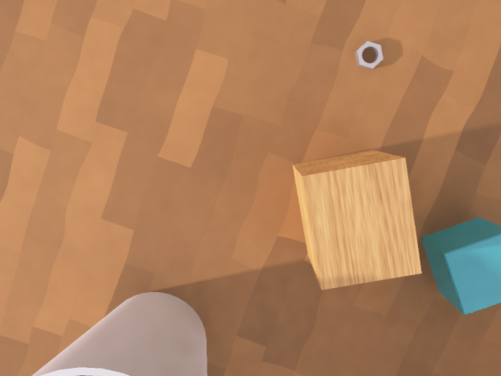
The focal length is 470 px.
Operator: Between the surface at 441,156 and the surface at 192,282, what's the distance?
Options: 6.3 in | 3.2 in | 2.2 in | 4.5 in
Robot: 6.3 in
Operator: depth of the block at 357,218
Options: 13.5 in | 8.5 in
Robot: 8.5 in
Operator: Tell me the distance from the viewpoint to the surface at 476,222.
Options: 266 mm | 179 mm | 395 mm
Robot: 266 mm
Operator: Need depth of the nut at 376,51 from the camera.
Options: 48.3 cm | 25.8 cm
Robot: 25.8 cm
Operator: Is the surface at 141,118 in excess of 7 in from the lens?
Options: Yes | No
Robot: Yes
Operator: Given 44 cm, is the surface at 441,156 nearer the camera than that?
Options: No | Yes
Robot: Yes
